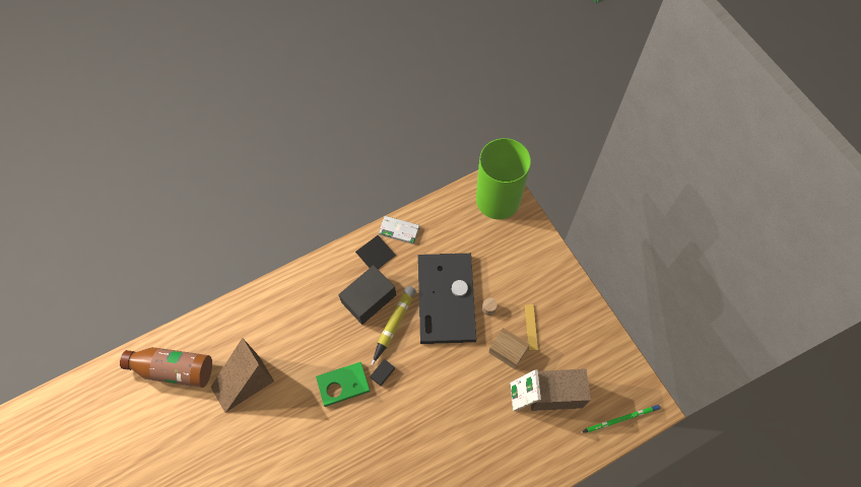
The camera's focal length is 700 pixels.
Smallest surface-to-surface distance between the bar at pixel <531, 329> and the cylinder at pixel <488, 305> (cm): 4.8
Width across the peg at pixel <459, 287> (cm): 2.7
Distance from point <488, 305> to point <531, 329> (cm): 8.1
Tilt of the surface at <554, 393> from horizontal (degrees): 0
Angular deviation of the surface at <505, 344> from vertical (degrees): 90
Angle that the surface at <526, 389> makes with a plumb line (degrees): 20
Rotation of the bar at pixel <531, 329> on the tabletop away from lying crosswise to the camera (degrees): 88
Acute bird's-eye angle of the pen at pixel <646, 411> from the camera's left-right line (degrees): 17
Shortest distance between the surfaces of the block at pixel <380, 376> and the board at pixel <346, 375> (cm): 0.7
